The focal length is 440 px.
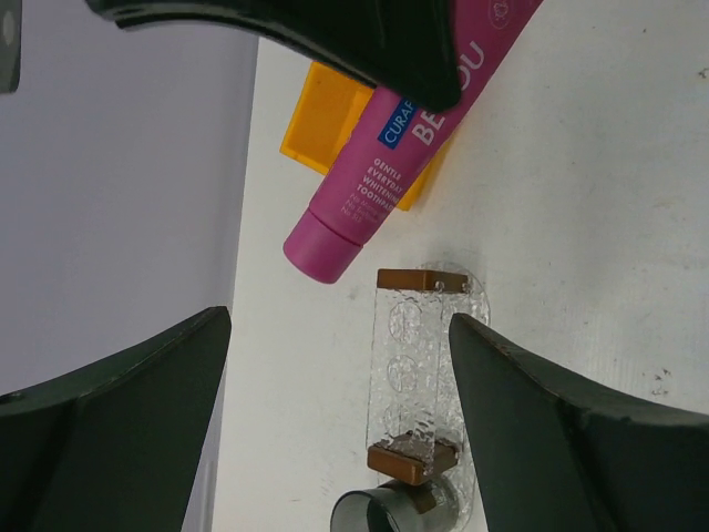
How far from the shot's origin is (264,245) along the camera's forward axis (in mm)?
673

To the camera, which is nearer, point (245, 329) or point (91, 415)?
point (91, 415)

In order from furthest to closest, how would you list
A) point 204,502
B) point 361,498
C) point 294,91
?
point 204,502, point 294,91, point 361,498

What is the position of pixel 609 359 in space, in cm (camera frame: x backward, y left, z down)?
(-35.8, -21.4, 7.4)

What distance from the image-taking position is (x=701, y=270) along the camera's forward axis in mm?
323

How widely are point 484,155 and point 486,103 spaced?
5.5 centimetres

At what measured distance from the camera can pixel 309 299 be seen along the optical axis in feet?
1.959

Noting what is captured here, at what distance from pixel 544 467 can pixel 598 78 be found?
40.8cm

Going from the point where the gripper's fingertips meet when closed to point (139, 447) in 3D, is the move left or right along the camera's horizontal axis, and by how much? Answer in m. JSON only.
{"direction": "left", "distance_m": 0.039}

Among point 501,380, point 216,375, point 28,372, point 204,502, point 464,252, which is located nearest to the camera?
point 501,380

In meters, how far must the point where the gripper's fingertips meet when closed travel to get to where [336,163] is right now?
0.065

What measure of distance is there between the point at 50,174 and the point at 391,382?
0.499 m

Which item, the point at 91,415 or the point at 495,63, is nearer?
the point at 91,415

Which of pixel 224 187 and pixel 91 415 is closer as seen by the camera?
pixel 91 415

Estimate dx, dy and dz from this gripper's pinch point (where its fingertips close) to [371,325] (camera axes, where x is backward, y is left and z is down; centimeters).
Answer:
(-37.9, -2.8, 4.8)

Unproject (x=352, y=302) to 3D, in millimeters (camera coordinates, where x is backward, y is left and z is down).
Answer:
(-547, -1, 39)

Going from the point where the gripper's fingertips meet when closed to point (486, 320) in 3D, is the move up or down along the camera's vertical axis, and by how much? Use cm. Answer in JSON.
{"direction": "down", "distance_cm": 3.2}

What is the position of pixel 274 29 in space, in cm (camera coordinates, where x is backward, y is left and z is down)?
(-13.3, 2.4, -7.4)

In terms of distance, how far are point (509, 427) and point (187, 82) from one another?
0.737m

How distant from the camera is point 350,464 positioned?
530mm

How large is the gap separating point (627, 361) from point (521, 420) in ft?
1.076

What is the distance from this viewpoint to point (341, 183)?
170mm

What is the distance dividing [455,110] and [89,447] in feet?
0.508

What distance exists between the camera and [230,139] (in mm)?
750

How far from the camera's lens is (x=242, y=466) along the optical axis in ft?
2.204

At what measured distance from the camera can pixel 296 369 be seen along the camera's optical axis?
606 millimetres

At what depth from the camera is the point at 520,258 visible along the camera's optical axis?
413 mm
